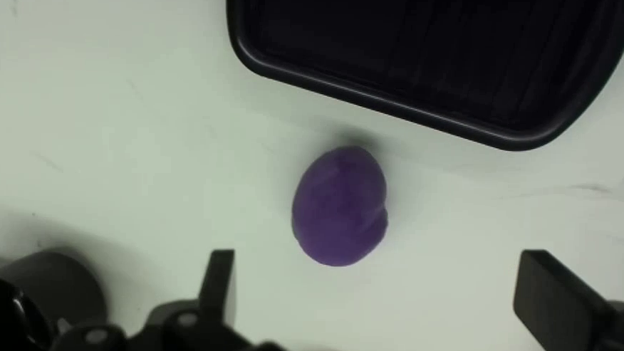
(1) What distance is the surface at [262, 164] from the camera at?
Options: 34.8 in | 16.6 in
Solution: 16.6 in
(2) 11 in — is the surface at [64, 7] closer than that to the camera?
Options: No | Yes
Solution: No
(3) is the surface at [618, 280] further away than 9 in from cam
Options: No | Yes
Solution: Yes
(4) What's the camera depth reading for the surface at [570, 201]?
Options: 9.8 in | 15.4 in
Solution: 15.4 in
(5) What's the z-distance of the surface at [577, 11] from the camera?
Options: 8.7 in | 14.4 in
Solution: 14.4 in
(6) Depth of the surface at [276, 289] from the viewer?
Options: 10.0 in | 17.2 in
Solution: 17.2 in
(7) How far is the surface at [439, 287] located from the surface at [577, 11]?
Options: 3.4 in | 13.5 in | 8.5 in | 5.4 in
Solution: 8.5 in
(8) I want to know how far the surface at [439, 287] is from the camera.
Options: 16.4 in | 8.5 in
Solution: 16.4 in
